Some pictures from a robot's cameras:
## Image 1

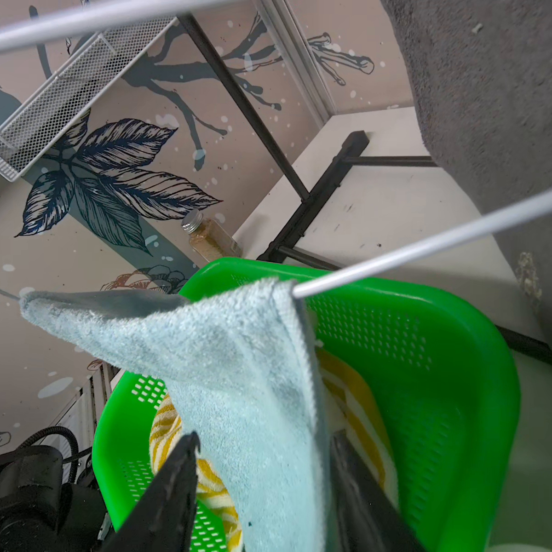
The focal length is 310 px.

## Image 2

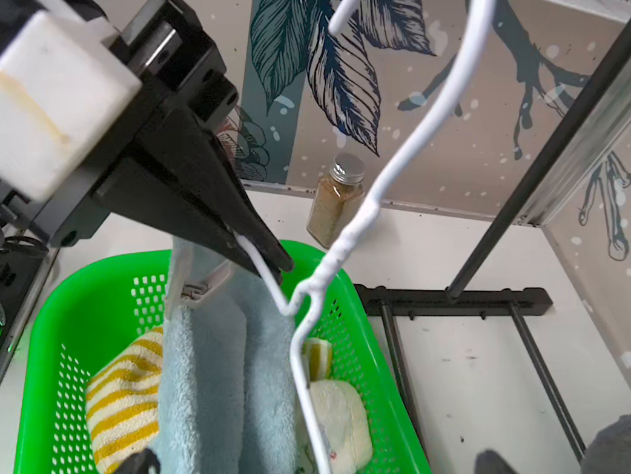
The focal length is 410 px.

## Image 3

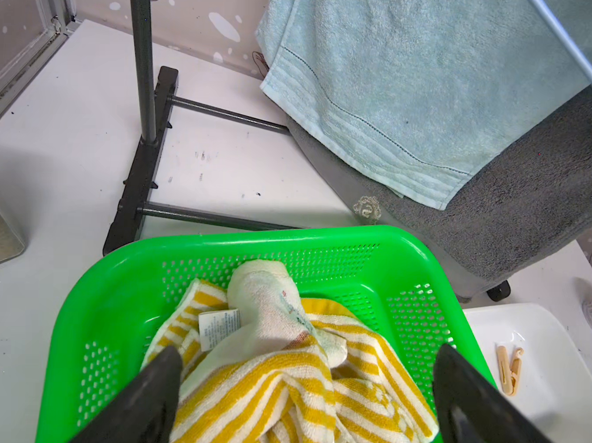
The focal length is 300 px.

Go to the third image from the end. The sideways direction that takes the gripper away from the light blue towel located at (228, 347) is right.
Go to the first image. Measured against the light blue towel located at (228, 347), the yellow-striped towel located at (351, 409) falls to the right in the image.
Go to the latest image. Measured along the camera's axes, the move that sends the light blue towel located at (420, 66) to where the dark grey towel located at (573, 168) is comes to 14.9 cm right, 9.8 cm down and 0.8 cm back.
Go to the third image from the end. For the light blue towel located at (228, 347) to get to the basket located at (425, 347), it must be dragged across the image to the right.
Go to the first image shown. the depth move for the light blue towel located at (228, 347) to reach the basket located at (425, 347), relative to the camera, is farther
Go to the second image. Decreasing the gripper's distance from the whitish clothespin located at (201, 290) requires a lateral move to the left.
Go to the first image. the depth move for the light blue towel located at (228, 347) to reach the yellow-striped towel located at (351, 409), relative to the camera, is farther
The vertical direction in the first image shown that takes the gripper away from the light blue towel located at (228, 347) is down.
